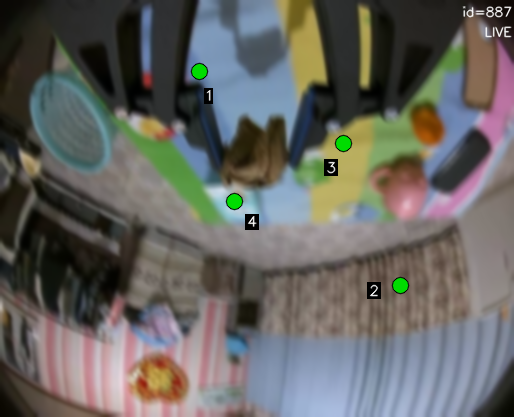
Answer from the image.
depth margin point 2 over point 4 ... 128 centimetres
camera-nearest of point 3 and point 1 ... Point 1
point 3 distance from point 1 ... 21 centimetres
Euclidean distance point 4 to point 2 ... 217 centimetres
